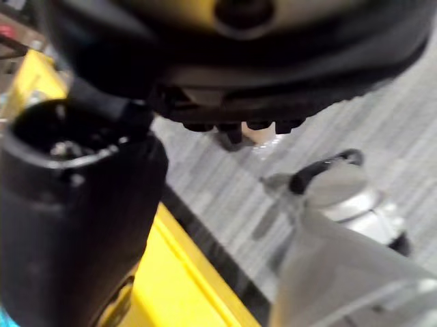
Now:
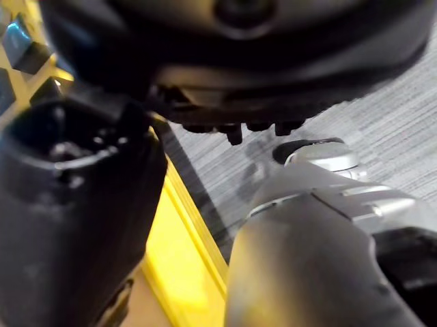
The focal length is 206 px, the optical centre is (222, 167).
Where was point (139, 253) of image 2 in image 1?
on the gripper
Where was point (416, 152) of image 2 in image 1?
out of view
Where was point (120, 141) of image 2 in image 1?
on the gripper
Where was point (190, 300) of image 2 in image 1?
out of view
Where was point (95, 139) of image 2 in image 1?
on the gripper
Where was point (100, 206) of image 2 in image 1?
on the gripper
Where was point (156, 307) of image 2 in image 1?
out of view
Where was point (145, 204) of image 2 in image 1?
on the gripper
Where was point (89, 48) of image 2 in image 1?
on the gripper
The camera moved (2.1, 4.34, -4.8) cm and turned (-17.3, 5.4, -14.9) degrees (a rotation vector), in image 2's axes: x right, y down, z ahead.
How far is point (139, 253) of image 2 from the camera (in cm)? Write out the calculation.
Same point in image 1: it moves with the camera, so can't triangulate
Depth ≈ 6.7 cm
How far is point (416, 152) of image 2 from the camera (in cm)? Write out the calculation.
Same point in image 1: out of view, so can't triangulate
Depth ≈ 51.2 cm
